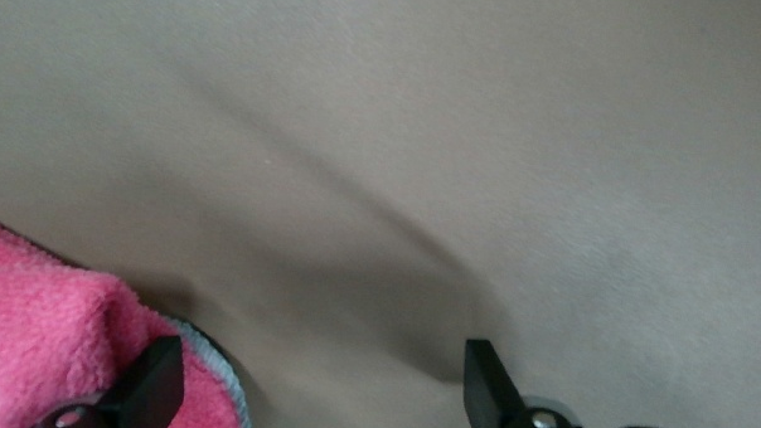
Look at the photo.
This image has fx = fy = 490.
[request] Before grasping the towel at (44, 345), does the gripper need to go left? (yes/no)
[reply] yes
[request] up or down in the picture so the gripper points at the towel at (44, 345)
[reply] up
